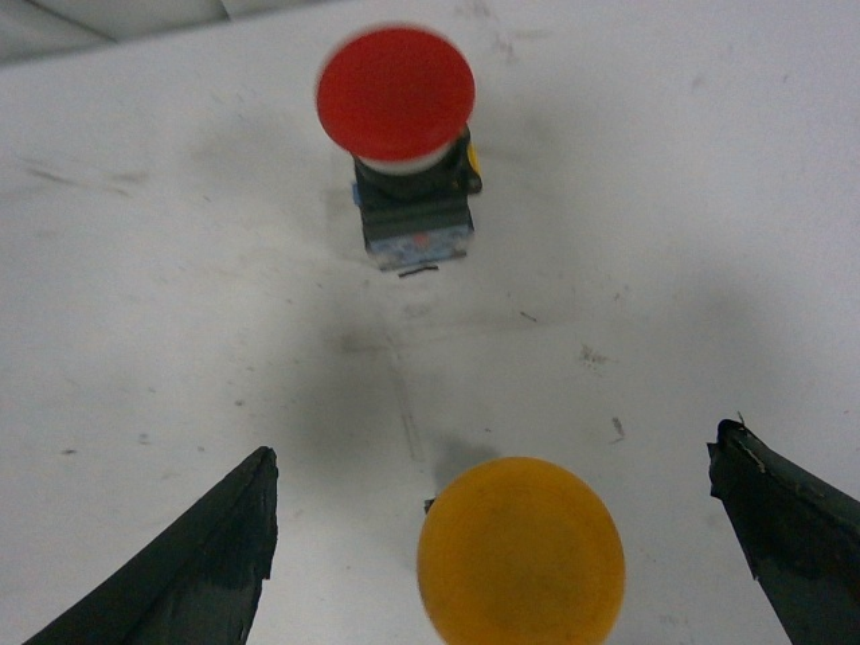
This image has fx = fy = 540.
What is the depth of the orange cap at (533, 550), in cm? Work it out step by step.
Physical size ≈ 3.8 cm
Edge pixels: (418, 550), (622, 550)
Size in pixels = 622 − 418 = 204 px
Depth = focal length × physical size ÷ size in pixels = 540 × 3.8 ÷ 204 = 10.1 cm
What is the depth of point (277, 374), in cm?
18.6
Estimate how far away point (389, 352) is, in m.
0.19
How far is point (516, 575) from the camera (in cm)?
9.4
